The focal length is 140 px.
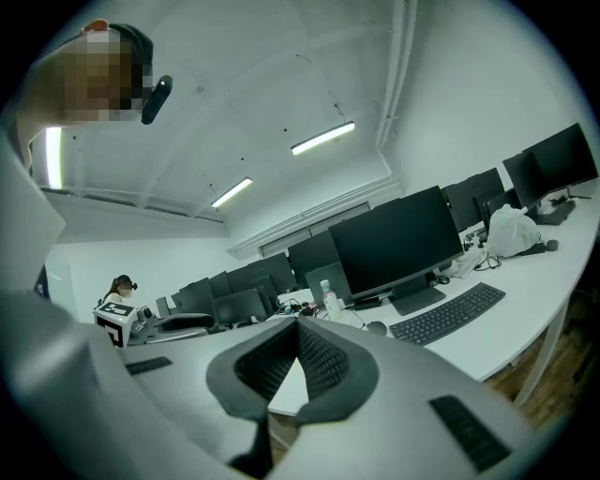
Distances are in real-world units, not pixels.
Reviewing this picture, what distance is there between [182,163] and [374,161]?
423.0 centimetres

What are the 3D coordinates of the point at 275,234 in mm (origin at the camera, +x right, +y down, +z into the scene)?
(-695, -244, 3871)

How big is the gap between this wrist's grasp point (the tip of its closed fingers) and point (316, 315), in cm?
75.0

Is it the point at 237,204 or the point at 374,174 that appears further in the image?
the point at 237,204

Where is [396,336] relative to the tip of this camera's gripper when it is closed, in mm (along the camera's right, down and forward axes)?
(308, 238, 242)

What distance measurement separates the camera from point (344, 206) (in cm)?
333.0

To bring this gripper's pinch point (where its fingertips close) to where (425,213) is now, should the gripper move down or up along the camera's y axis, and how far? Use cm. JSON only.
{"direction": "up", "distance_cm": 17.8}

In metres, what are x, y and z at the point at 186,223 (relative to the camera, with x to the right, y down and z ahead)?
(-3.121, -0.551, 3.248)

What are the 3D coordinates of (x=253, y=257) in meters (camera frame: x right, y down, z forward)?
(-1.523, 0.446, 4.484)

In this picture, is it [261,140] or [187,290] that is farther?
[261,140]

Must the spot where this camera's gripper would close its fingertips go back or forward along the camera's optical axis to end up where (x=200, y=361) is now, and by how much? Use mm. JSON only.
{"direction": "back", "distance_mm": 68}

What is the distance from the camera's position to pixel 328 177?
331.7 centimetres

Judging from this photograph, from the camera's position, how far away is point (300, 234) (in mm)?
4092

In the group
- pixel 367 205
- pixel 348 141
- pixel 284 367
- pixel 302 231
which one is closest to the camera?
pixel 284 367

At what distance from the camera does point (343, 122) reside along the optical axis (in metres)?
2.363

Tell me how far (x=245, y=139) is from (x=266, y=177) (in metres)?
1.259

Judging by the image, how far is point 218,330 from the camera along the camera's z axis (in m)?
0.932

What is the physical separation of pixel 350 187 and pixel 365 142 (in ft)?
4.269

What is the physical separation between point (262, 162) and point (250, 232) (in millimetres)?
2047

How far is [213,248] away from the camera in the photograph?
376.8 cm

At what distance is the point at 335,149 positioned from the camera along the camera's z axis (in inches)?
121.58

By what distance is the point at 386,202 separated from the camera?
51.8 centimetres

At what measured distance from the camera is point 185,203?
315.4cm

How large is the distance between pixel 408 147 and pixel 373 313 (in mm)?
3265

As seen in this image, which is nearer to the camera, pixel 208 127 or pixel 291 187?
pixel 208 127

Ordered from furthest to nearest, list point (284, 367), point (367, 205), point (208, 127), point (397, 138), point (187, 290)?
point (367, 205), point (397, 138), point (208, 127), point (187, 290), point (284, 367)

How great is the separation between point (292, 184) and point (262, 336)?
12.832 ft
